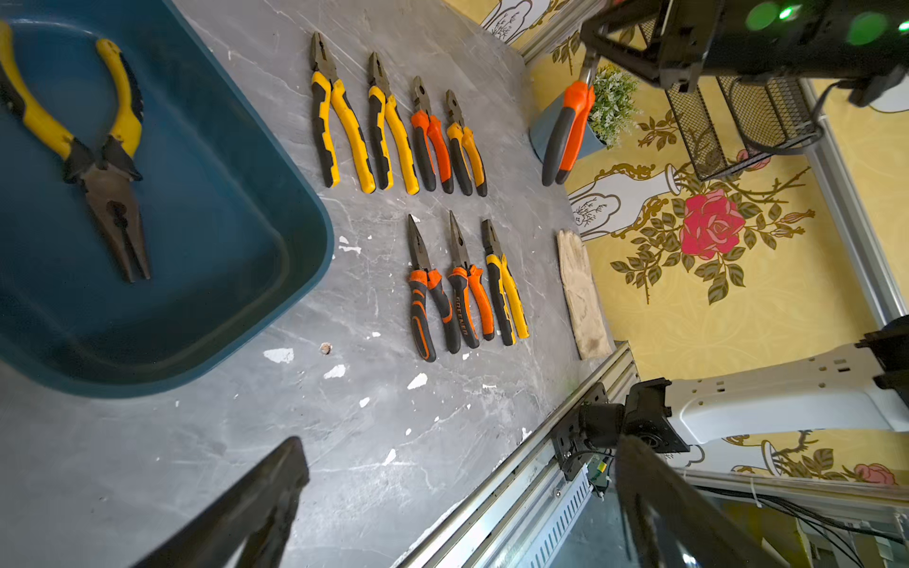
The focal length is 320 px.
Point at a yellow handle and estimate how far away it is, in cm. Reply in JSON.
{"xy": [339, 95], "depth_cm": 34.3}
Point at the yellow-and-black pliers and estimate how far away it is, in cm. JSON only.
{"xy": [462, 143], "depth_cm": 49.5}
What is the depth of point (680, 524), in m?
0.065
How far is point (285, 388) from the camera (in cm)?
25.2
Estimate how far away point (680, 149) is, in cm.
66.1
